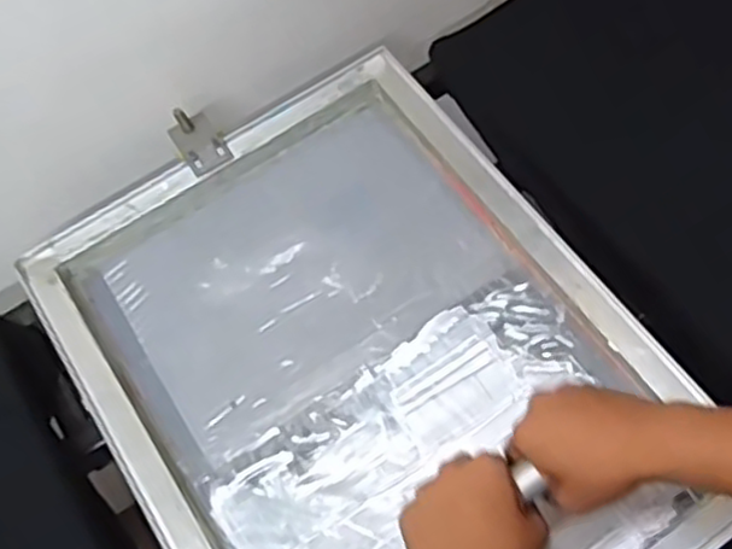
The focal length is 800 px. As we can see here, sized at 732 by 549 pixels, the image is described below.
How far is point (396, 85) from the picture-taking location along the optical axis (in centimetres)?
94.3

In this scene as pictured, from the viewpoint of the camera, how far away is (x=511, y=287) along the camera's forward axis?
799mm

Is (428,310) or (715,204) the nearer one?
(428,310)

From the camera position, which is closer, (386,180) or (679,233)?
(386,180)

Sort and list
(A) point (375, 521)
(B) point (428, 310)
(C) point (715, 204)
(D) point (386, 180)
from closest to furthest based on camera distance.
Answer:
(A) point (375, 521) → (B) point (428, 310) → (D) point (386, 180) → (C) point (715, 204)

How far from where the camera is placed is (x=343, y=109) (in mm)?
962

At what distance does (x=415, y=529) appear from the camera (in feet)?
1.76

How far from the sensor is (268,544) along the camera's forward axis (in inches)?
28.60

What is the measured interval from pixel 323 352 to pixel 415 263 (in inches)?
5.17

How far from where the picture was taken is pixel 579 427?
1.712 ft

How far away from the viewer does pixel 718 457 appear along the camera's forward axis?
0.47 metres

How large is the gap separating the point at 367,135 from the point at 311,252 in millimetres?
157

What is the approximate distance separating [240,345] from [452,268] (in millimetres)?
229

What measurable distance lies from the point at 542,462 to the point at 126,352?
0.48m

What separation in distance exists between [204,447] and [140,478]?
61mm

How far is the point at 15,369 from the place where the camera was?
928mm

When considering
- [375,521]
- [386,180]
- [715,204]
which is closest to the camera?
[375,521]

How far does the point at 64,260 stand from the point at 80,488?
0.24 metres

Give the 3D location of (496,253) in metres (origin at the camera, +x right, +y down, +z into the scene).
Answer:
(0.139, -0.019, 0.821)

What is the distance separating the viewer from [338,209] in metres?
0.90

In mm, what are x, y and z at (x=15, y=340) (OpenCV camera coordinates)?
(-370, 80, 967)

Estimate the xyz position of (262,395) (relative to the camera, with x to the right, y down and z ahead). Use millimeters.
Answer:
(-94, 122, 810)
